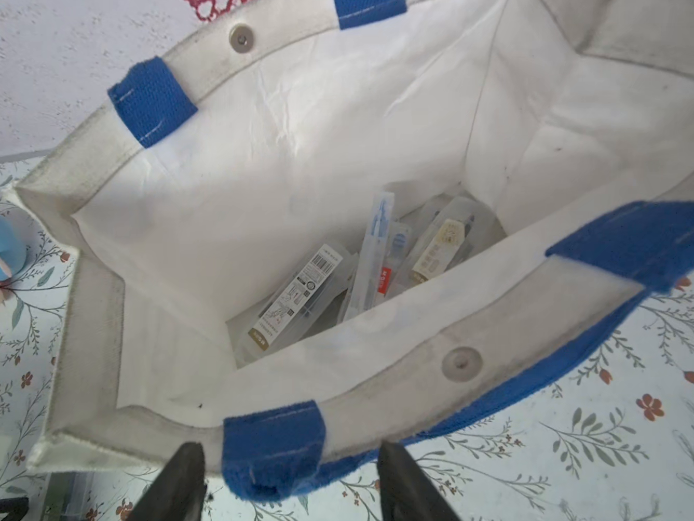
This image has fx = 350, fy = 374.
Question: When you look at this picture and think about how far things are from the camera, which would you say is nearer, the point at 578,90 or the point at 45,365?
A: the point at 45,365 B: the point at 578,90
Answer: B

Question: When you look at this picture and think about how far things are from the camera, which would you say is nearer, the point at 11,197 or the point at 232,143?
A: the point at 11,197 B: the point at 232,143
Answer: A

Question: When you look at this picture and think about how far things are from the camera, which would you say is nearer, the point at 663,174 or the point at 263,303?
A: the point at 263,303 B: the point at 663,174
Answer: B

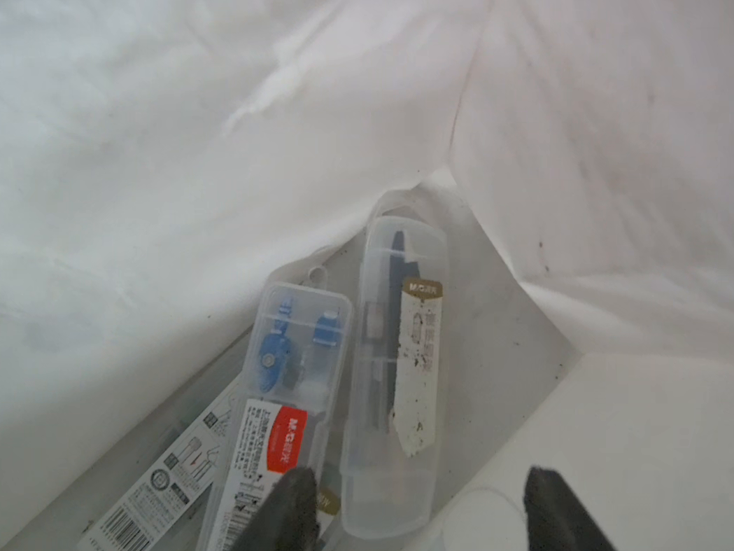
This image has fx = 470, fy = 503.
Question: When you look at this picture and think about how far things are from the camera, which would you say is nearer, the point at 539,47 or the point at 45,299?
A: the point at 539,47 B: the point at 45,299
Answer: A

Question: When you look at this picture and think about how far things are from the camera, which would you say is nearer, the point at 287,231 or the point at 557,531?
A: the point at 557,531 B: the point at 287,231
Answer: A

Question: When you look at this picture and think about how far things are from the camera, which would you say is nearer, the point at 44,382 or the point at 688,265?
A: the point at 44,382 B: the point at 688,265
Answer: B

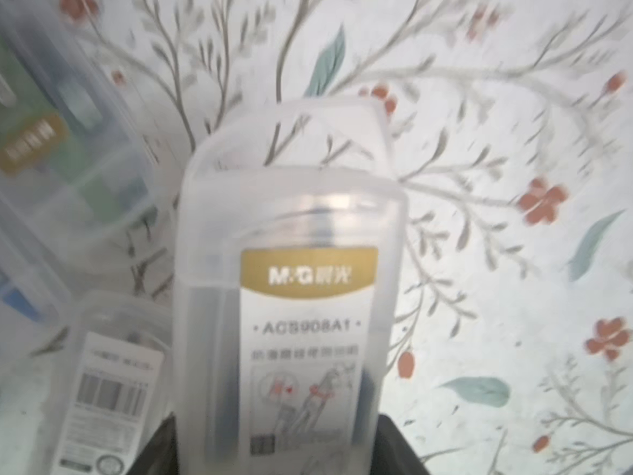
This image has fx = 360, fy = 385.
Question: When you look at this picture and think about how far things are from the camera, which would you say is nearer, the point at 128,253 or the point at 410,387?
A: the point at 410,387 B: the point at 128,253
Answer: B

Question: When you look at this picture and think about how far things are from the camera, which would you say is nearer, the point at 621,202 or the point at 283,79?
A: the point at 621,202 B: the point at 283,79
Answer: B

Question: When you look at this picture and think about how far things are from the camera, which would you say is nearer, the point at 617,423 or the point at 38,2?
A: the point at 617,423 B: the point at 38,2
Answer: B

